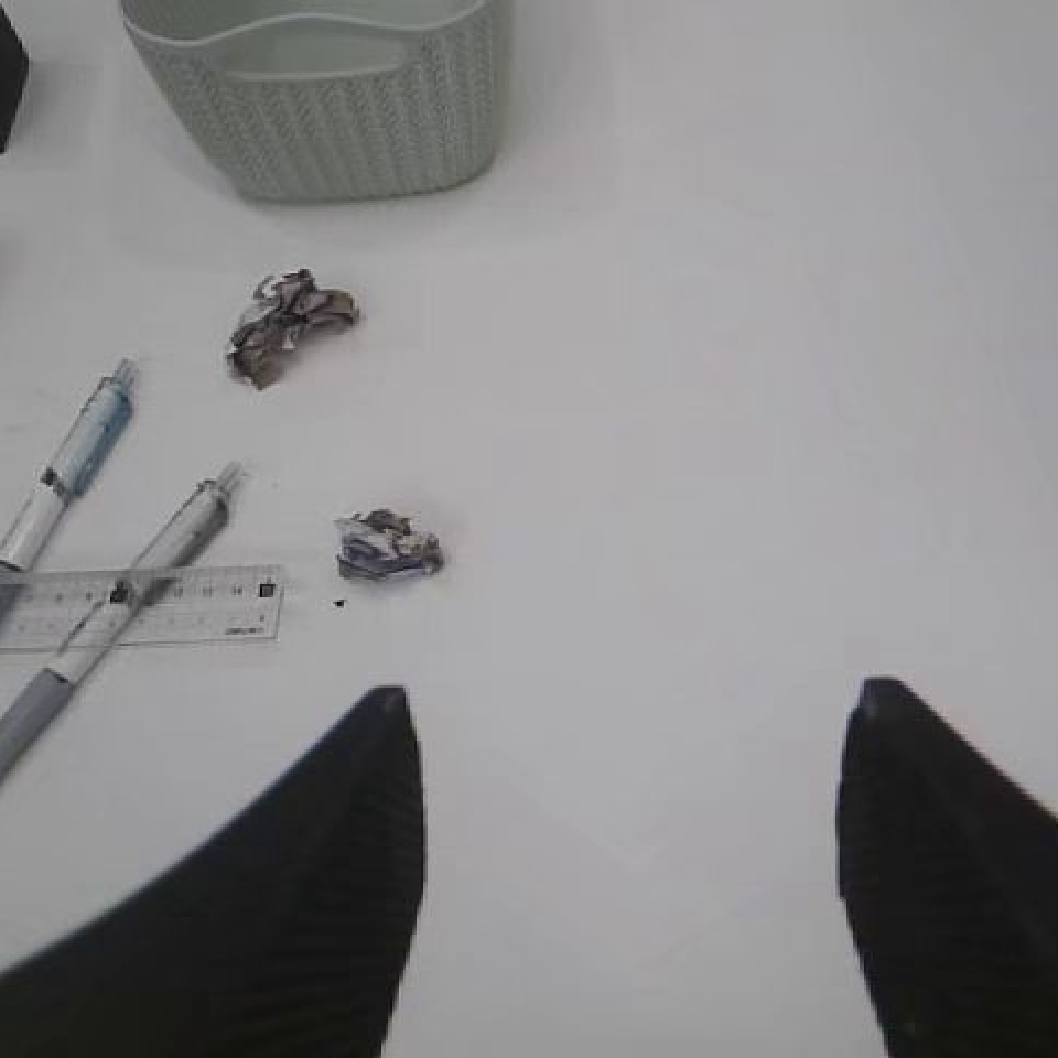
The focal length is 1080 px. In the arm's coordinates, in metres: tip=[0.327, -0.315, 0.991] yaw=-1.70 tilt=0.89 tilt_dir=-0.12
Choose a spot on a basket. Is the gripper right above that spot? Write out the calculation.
Basket: pixel (316, 100)
Going straight down, the gripper lands at: (618, 915)
Error right in the picture ~ -0.116 m
Error up in the picture ~ 0.297 m
Picture right, in the arm's axes = (cos(yaw), sin(yaw)) = (cos(-1.70), sin(-1.70)) = (-0.129, -0.992)
Picture up, in the arm's axes = (-sin(yaw), cos(yaw)) = (0.992, -0.129)
Move = error right * picture right + error up * picture up = -0.116 * (-0.129, -0.992) + 0.297 * (0.992, -0.129) = (0.310, 0.077) m
Target = tip + move = (0.327, -0.315) + (0.310, 0.077) = (0.637, -0.238) m
Distance to move = sqrt(0.310**2 + 0.077**2) = 0.319 m
Lined up (within 0.02 m)? 0.319 >= 0.02, so no
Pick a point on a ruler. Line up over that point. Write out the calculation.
Ruler: pixel (208, 605)
Going straight down, the gripper lands at: (618, 915)
Error right in the picture ~ -0.142 m
Error up in the picture ~ 0.104 m
Picture right, in the arm's axes = (cos(yaw), sin(yaw)) = (cos(-1.70), sin(-1.70)) = (-0.129, -0.992)
Picture up, in the arm's axes = (-sin(yaw), cos(yaw)) = (0.992, -0.129)
Move = error right * picture right + error up * picture up = -0.142 * (-0.129, -0.992) + 0.104 * (0.992, -0.129) = (0.121, 0.127) m
Target = tip + move = (0.327, -0.315) + (0.121, 0.127) = (0.448, -0.188) m
Distance to move = sqrt(0.121**2 + 0.127**2) = 0.175 m
Lined up to begin with (within 0.02 m)? 0.175 >= 0.02, so no
